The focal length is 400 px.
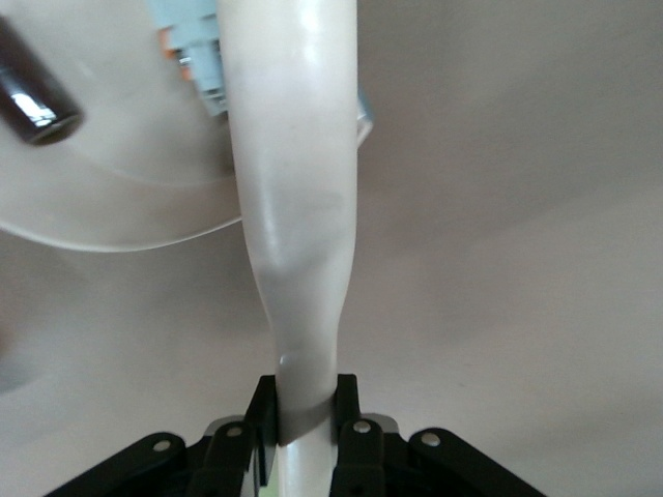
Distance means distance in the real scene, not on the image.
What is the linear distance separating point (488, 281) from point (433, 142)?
3.86 inches

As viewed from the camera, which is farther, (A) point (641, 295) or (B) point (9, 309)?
(B) point (9, 309)

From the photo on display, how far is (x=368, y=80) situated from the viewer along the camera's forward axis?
198 millimetres

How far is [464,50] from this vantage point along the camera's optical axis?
18.7 centimetres

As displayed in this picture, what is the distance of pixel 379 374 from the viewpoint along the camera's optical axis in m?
0.300

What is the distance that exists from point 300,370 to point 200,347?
16.5cm

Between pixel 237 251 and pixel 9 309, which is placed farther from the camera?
pixel 9 309

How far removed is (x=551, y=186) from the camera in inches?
8.58

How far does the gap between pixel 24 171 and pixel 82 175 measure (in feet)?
0.074

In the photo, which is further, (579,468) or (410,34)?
(579,468)

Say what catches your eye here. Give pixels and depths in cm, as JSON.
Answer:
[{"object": "long beige tool handle", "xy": [295, 208], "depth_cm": 13.4}]

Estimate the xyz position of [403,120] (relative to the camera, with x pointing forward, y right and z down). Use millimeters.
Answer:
(207, 36, -67)

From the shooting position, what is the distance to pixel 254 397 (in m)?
0.140

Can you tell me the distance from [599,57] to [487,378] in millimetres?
214

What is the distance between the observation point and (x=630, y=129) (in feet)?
0.650

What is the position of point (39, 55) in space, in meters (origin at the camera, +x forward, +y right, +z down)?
(0.180, -0.133, -0.088)

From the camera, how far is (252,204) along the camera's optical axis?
13.7cm

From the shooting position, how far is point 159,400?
0.325 m
